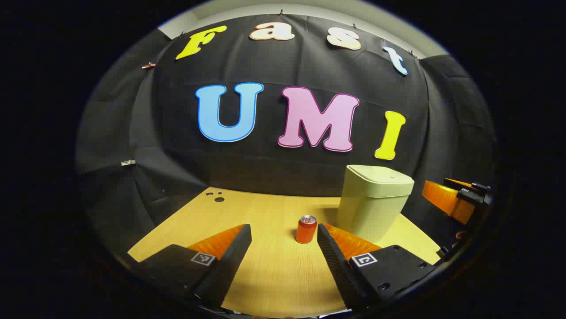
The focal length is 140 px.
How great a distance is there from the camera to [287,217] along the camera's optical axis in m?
0.586

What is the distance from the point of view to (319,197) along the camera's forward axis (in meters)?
0.794

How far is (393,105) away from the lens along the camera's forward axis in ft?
1.669

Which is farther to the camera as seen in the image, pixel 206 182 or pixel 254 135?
pixel 206 182

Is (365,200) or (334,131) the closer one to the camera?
(365,200)

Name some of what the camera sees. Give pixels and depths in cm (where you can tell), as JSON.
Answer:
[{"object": "wooden tabletop", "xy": [274, 274]}, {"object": "pop can", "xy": [306, 229], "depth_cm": 39.4}]

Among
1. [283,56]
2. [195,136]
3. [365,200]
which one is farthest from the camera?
[195,136]

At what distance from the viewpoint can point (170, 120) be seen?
0.571 m

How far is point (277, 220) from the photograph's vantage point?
55.5 cm

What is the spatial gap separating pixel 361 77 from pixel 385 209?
68.0 cm

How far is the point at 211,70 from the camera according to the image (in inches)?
19.85

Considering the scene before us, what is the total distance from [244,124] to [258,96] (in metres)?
0.161

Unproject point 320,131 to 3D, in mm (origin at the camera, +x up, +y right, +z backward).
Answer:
(166, 168, -620)

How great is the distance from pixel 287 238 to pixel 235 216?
0.247 meters

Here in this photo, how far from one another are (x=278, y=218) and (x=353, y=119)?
24.44 inches

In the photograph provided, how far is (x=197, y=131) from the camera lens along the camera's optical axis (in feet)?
1.982

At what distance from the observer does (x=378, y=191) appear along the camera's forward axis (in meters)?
0.286

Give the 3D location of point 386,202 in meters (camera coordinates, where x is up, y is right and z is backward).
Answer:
(-0.118, 0.276, -0.295)
